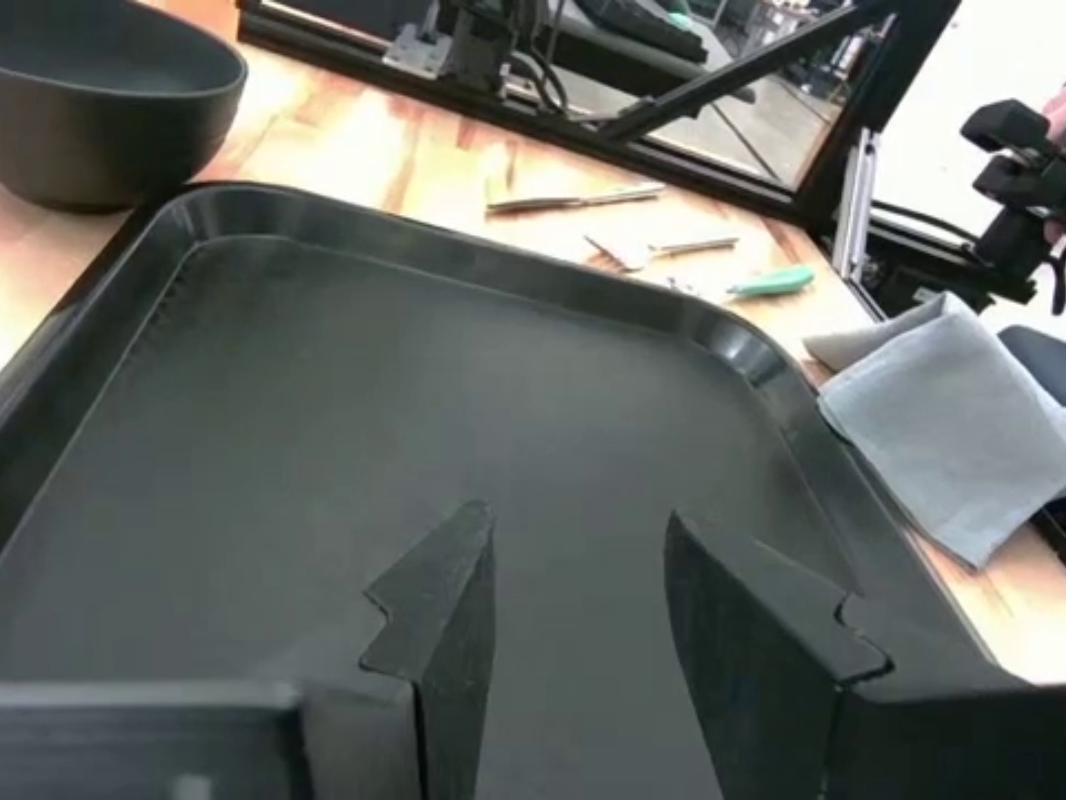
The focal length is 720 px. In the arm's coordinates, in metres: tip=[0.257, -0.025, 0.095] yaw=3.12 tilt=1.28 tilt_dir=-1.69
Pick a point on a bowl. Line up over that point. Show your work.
Bowl: at (74, 92)
Going straight down, the gripper lands: below the picture
Offset right in the picture ≈ -0.189 m
Offset up in the picture ≈ 0.242 m
Picture right, in the arm's axes = (cos(yaw), sin(yaw)) = (cos(3.12), sin(3.12)) = (-1.000, 0.022)
Picture up, in the arm's axes = (-sin(yaw), cos(yaw)) = (-0.022, -1.000)
Move = offset right · picture right + offset up · picture up = -0.189 · (-1.000, 0.022) + 0.242 · (-0.022, -1.000) = (0.184, -0.246) m
New position = tip + move = (0.257, -0.025) + (0.184, -0.246) = (0.441, -0.271) m
Distance to move = √(0.184² + (-0.246)²) = 0.307 m
Lined up before the move (within 0.02 m)? 0.307 ≥ 0.02, so no
